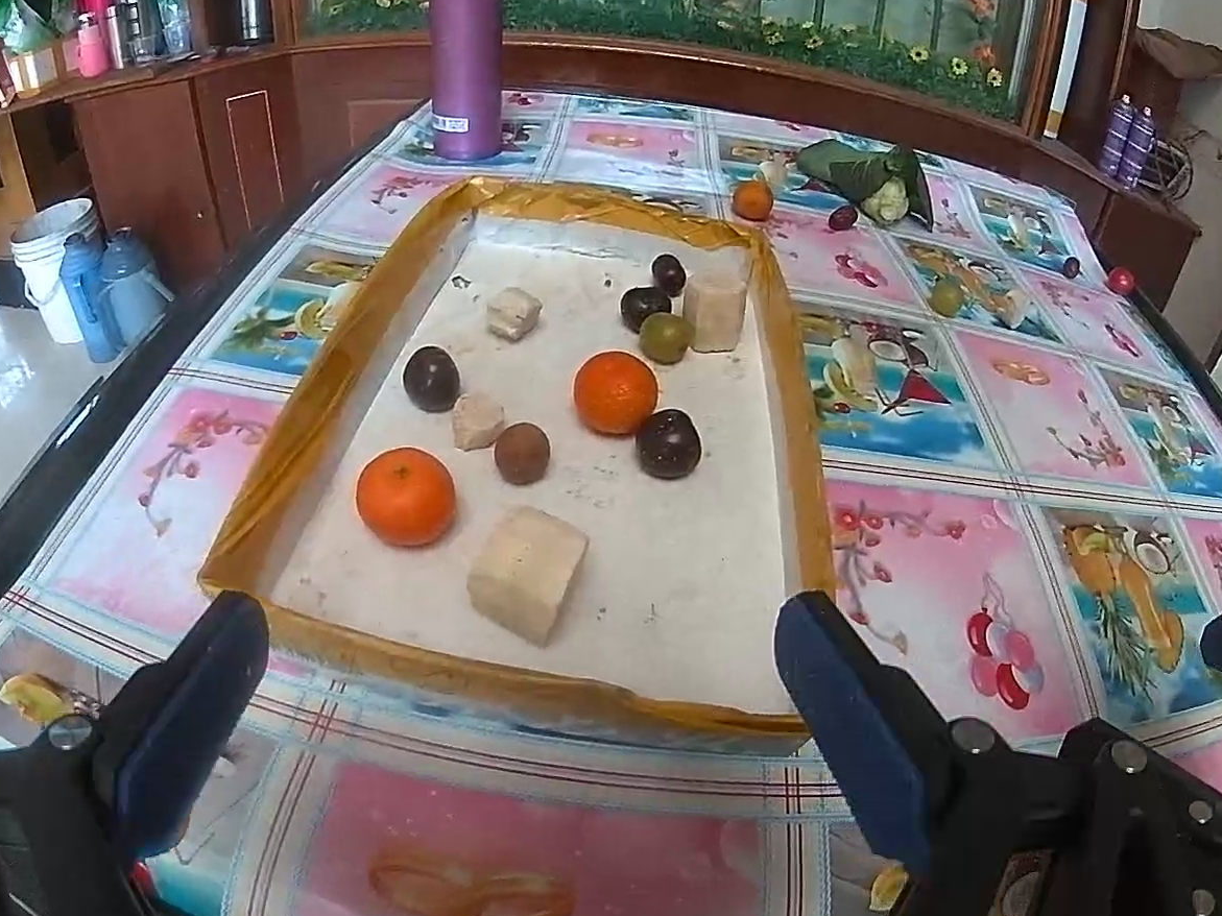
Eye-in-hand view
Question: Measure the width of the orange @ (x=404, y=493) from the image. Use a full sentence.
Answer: In reality, the orange @ (x=404, y=493) is 0.034 meters wide.

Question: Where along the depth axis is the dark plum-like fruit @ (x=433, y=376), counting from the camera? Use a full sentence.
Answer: Relative to the camera, the dark plum-like fruit @ (x=433, y=376) sits at a depth of 0.272 meters.

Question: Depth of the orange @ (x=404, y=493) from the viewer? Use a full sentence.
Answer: The orange @ (x=404, y=493) appears at a camera distance of 0.212 meters.

